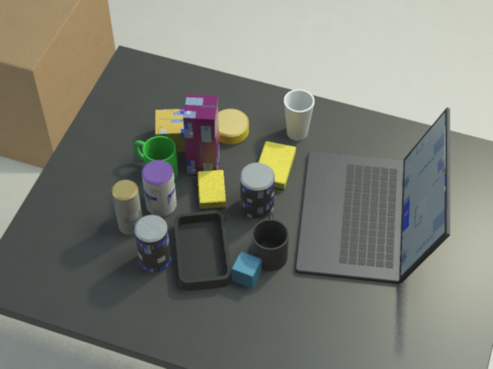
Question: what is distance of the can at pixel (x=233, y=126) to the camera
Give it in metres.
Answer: 2.2

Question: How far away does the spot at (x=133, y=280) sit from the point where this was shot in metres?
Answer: 2.0

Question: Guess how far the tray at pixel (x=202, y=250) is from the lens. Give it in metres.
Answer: 2.0

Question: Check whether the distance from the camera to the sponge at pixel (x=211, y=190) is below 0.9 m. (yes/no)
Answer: No.

